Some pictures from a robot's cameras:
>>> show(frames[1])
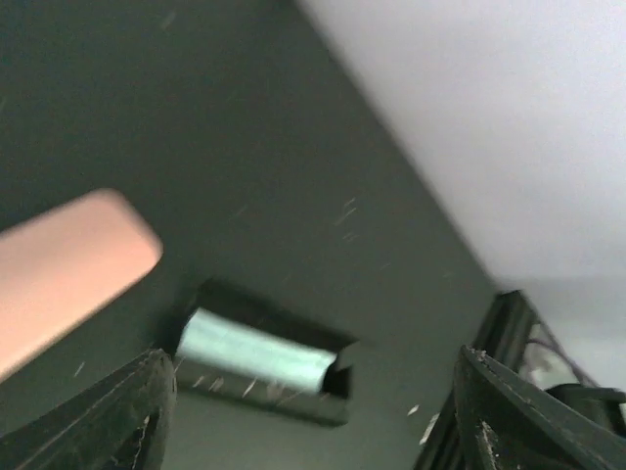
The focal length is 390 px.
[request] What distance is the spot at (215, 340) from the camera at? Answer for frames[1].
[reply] 30.7 centimeters
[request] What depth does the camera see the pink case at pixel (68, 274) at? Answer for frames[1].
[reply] 24.9 centimeters
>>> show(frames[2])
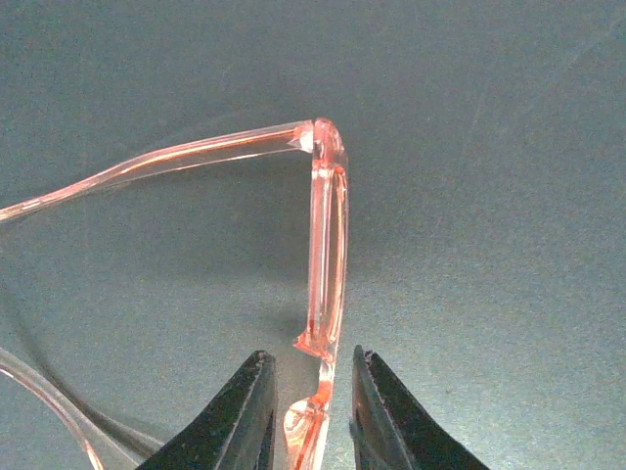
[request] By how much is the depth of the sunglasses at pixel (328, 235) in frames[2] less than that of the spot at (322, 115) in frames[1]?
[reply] 44.1 centimeters
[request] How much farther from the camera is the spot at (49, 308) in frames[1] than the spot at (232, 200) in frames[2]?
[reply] 9.6 centimeters
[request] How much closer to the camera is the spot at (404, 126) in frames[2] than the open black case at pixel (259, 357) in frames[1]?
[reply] 18.5 centimeters
